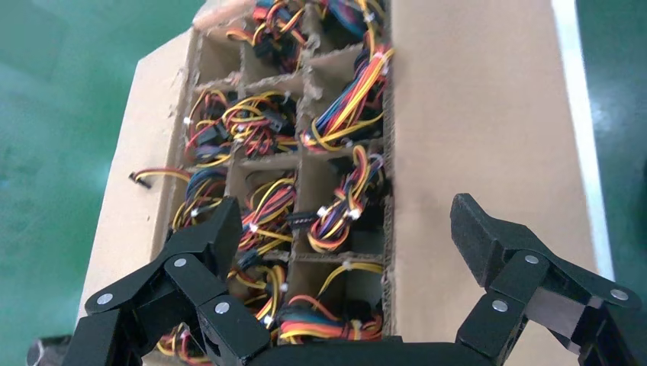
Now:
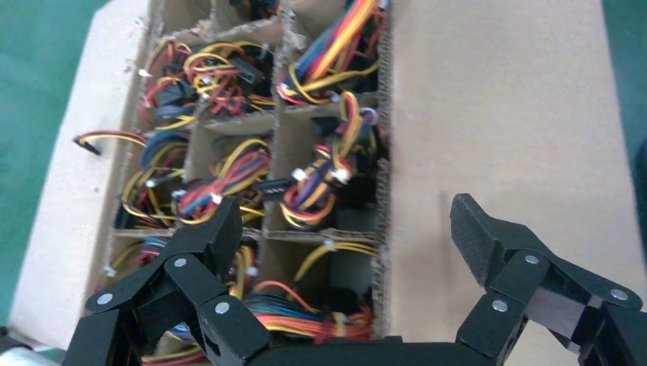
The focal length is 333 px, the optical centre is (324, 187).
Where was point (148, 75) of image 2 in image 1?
[189, 119]
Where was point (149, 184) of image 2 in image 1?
[193, 213]
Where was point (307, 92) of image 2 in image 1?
[326, 142]
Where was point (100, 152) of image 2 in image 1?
[150, 186]
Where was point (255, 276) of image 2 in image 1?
[286, 291]
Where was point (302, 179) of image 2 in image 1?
[323, 214]
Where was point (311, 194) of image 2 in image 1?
[331, 226]
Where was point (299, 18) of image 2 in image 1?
[316, 72]
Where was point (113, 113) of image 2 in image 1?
[160, 153]
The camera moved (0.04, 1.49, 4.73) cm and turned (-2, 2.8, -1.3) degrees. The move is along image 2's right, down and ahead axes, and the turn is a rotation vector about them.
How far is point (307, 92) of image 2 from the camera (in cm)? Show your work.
Match in image 1: (326, 142)
Lens distortion: small
Corrected for the turn = (326, 142) rotated by (2, -2.8, 1.3) degrees = (311, 130)
Parallax in y = 130 − 92 = 38 px
Pixels from centre = 130 − 187 = -57 px
Depth = (focal length × move down − pixels from centre × move ahead) / parallax = (333 × 1.49 − (-57) × 4.73) / 38 = (496.17 − (-269.61)) / 38 = 765.78 / 38 = 20.2 cm
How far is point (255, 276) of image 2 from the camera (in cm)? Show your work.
Match in image 1: (286, 291)
Lens distortion: small
Corrected for the turn = (286, 291) rotated by (2, -2.8, 1.3) degrees = (268, 278)
Parallax in x = 268 − 255 = 13 px
Pixels from centre = 268 − 324 = -56 px
Depth = (focal length × move right − pixels from centre × move ahead) / parallax = (333 × 0.04 − (-56) × 4.73) / 13 = (13.32 − (-264.88)) / 13 = 278.2 / 13 = 21.4 cm
